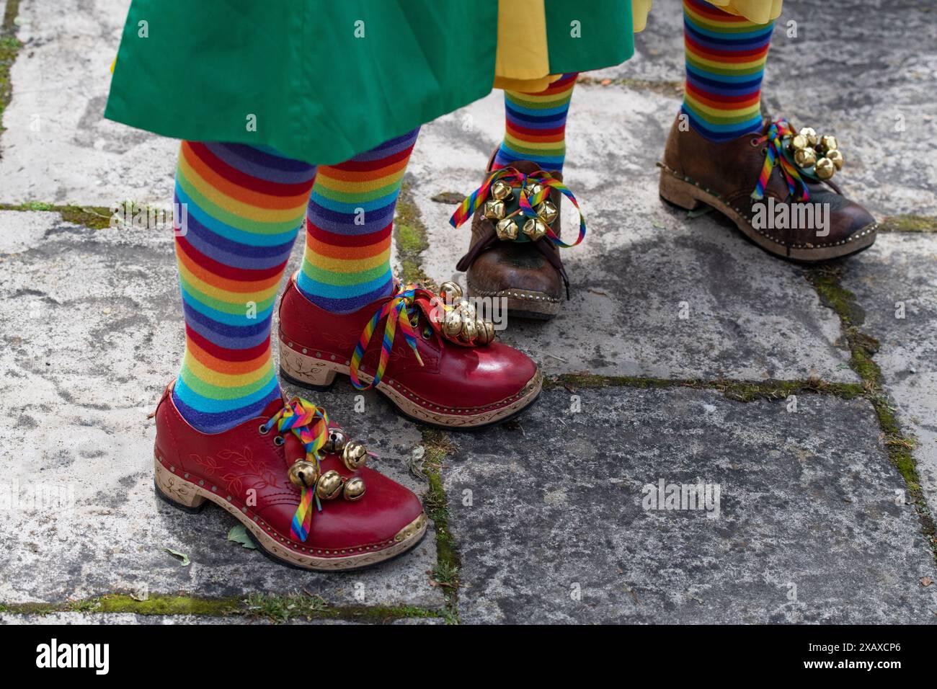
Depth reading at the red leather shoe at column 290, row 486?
Looks like 4.7 ft.
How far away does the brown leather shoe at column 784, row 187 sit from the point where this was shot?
Around 6.1 ft.
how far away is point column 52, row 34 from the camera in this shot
I'd estimate 7.1 ft.
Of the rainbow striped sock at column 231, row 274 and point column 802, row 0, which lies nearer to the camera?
Going with the rainbow striped sock at column 231, row 274.
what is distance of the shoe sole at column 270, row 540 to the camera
Its depth is about 4.6 ft.
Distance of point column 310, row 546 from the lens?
That's 4.6 ft.
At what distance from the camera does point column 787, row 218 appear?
I'd estimate 6.1 ft.
